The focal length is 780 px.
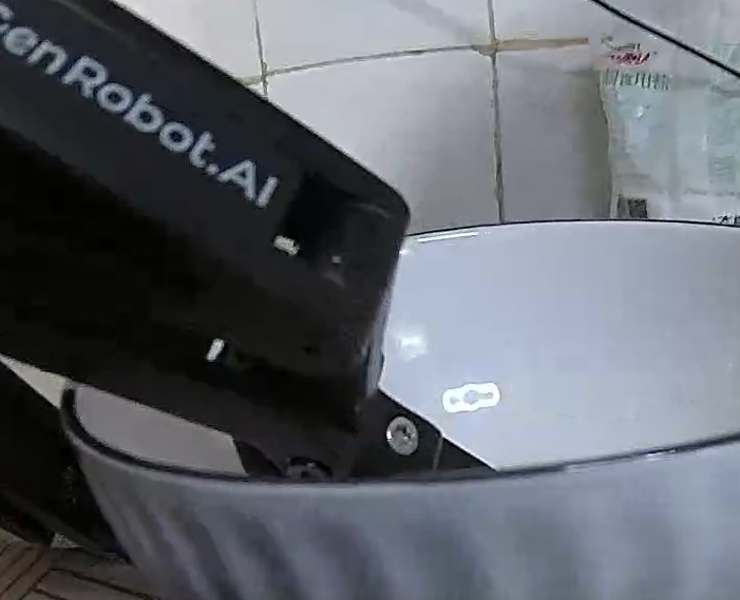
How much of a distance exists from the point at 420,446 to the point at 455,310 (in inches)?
2.56

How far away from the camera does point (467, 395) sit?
0.170m

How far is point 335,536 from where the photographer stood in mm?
62

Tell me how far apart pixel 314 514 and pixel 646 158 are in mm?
330

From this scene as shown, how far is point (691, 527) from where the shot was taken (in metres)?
0.058

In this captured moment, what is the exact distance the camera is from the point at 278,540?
0.211 feet

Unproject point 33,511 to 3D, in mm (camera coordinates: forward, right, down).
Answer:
(152, -72, 40)

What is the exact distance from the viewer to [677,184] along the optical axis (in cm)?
34.5

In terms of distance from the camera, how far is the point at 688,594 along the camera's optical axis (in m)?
0.060

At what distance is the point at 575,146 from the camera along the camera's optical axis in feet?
1.375

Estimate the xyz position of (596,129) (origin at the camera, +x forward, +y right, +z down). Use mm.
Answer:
(411, 117, -95)

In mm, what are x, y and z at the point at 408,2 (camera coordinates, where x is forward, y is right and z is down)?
(436, 15, -172)

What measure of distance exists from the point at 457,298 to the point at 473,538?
112mm

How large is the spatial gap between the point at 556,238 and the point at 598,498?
4.40 inches

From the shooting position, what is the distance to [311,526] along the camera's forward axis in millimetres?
62

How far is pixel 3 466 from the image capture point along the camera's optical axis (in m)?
0.148

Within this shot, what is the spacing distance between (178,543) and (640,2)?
386 millimetres
